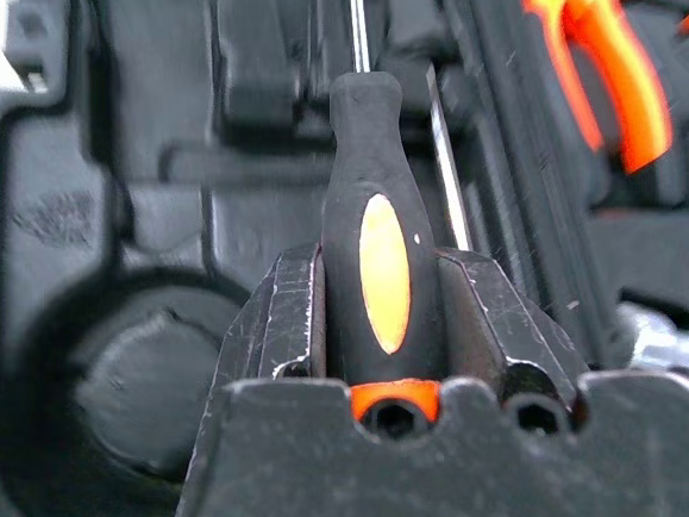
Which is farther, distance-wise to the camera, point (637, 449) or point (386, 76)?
point (386, 76)

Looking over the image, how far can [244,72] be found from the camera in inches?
5.14

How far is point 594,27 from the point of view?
179 millimetres

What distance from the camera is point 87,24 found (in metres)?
0.124

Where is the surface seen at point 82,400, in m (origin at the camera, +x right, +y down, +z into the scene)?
(-0.056, 0.030, 0.101)

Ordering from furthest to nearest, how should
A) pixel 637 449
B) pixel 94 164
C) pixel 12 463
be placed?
pixel 94 164 > pixel 12 463 > pixel 637 449

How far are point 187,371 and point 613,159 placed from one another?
15.9cm

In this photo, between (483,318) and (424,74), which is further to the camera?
(424,74)

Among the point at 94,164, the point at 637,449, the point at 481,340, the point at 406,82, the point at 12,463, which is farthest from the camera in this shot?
the point at 406,82

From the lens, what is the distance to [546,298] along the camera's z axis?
0.434 feet

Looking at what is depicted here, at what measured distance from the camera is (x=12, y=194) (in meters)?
0.104

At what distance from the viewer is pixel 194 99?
142 millimetres

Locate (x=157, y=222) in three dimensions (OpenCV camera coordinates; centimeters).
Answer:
(-4.6, -0.9, 11.6)

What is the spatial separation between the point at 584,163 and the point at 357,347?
11.6cm

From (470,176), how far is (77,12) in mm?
120

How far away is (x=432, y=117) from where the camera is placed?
0.148m

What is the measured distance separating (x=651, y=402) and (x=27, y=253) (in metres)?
0.114

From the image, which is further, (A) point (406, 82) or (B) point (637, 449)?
(A) point (406, 82)

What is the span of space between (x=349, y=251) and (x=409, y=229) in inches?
0.47

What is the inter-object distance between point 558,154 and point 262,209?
9.5 cm

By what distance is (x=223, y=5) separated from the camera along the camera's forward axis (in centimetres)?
13.6

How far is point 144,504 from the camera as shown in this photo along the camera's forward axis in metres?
0.097

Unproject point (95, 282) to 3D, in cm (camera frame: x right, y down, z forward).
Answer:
(-5.6, 0.5, 10.6)
